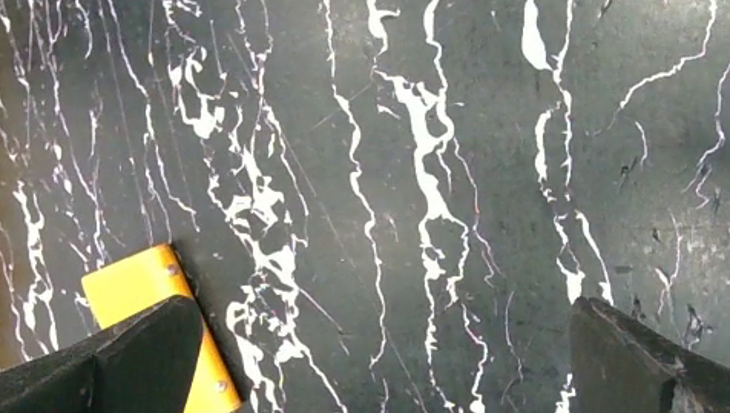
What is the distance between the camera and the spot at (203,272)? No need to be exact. 39 cm
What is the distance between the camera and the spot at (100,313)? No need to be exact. 42 cm
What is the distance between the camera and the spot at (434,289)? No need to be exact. 30 cm
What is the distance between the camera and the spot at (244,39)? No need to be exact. 33 cm
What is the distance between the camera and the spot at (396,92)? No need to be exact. 29 cm
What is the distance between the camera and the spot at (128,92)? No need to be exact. 38 cm
